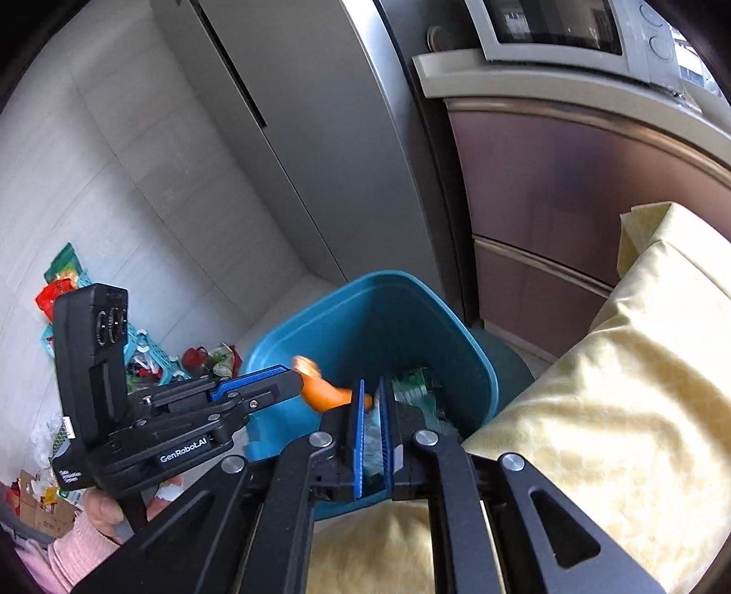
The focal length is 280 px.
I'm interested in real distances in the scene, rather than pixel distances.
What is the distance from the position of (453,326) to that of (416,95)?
17.56 inches

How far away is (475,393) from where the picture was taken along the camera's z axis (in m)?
0.191

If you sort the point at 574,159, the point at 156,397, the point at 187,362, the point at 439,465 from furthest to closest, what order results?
the point at 187,362, the point at 574,159, the point at 156,397, the point at 439,465

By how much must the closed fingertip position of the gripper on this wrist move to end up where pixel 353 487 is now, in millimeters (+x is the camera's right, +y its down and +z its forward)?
(-5, 10, -62)

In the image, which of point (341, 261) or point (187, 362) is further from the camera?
point (187, 362)

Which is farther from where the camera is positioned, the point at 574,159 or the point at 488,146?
the point at 488,146

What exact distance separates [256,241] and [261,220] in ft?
0.356

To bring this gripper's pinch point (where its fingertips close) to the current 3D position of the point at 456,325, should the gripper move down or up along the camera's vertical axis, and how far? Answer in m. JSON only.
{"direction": "up", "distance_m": 0.030}

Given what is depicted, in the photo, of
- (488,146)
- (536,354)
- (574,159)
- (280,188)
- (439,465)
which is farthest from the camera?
(280,188)

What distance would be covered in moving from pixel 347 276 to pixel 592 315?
0.869 metres

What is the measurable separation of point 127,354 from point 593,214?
4.470ft

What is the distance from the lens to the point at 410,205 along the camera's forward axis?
0.543m

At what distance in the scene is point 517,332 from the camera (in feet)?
2.371

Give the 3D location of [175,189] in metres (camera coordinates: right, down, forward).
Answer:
(-0.804, -0.533, 0.883)

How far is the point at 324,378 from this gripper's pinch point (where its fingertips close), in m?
0.211

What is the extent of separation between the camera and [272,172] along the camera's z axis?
2.783 feet

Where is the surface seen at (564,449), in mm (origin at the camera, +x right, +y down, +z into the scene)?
(80, 54, 84)

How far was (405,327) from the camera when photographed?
29.4cm

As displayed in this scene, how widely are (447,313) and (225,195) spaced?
1.210m

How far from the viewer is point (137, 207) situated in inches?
31.33

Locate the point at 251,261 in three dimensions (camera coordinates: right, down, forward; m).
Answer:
(-0.566, -0.270, 1.272)

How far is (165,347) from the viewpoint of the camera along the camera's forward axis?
3.620 feet

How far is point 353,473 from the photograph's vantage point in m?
0.070

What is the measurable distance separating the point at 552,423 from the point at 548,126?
42.4 centimetres

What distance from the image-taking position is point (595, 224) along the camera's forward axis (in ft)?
1.101

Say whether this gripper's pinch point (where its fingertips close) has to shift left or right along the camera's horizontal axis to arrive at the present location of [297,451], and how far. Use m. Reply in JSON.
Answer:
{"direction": "left", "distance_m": 0.022}
